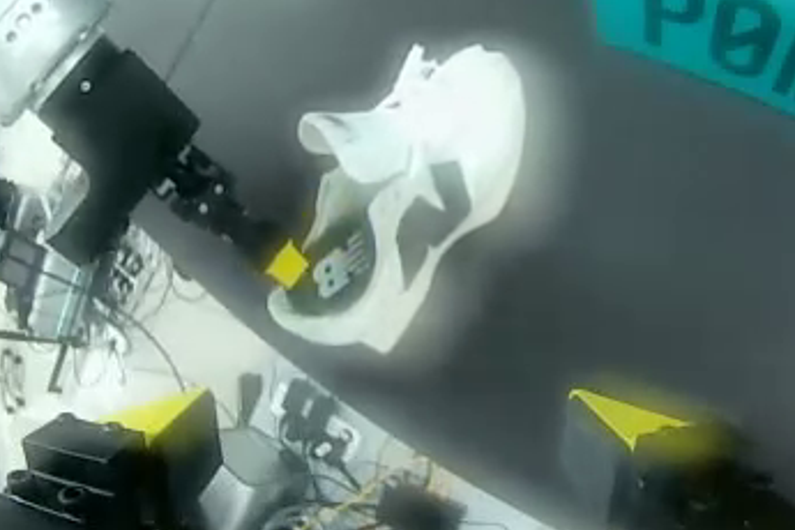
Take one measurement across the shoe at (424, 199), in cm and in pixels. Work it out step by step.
Actual size ≈ 15.2 cm
Endpoints: (320, 181), (499, 213)
Size in pixels = √((499 − 320)² + (213 − 181)²) = 182 px
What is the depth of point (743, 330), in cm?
30.3
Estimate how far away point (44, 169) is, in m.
2.495
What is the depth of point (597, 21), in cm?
37.6
